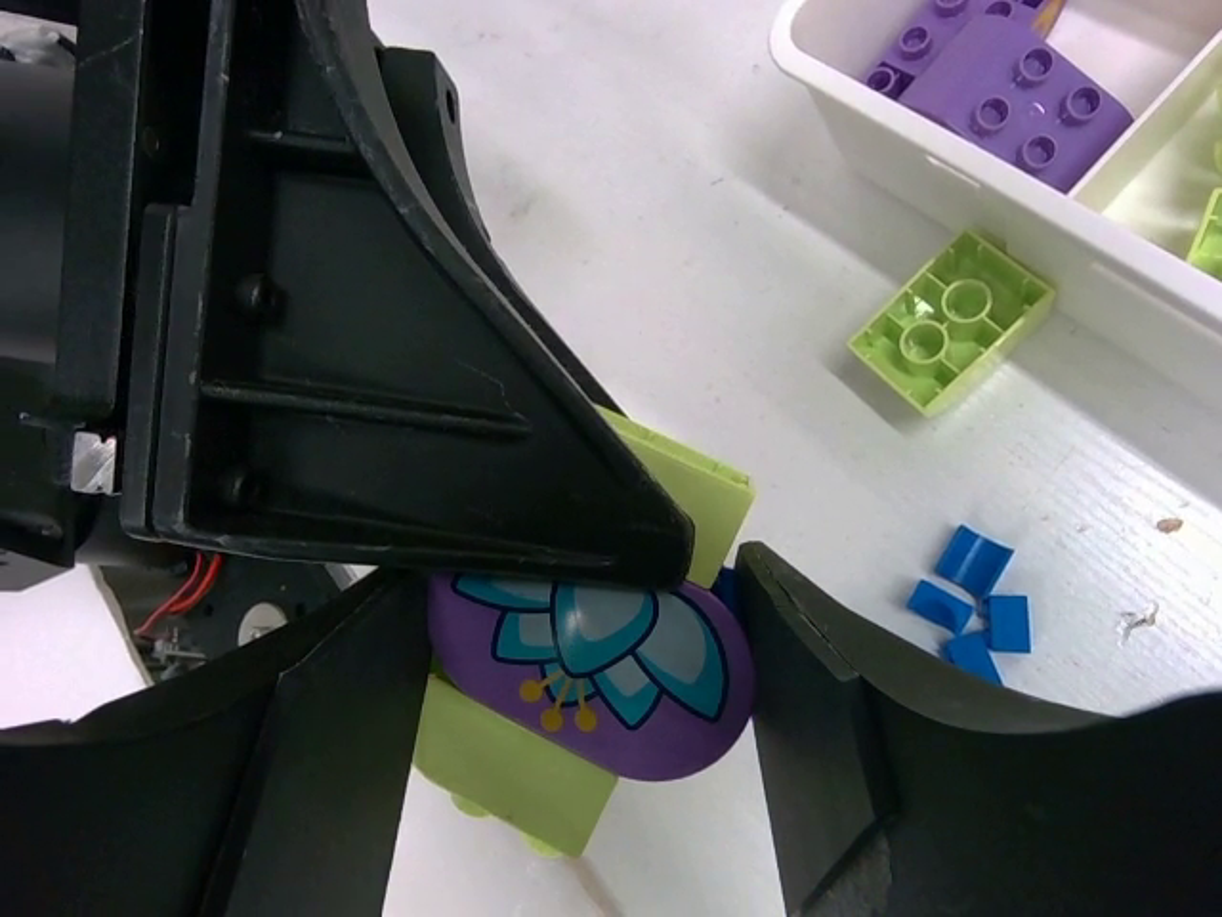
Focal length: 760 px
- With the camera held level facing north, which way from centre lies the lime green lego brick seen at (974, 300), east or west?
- east
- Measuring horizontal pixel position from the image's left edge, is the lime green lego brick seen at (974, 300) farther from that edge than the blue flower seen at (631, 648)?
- yes
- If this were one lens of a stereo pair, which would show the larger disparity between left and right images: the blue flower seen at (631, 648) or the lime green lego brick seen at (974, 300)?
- the blue flower
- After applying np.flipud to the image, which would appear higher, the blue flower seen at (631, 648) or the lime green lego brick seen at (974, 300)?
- the blue flower
